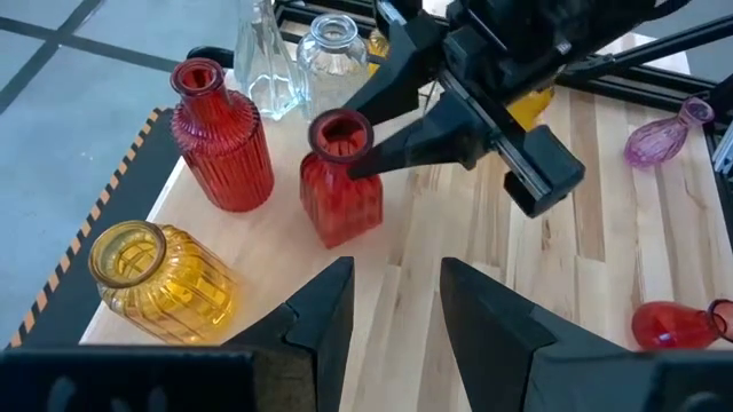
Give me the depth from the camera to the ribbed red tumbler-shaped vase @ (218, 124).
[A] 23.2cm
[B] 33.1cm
[A]
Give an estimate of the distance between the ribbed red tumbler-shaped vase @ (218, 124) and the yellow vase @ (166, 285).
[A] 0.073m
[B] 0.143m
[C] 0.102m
[C]
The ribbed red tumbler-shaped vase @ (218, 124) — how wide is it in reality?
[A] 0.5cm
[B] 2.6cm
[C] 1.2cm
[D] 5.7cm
[D]
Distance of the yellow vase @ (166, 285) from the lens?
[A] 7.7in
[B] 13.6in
[A]
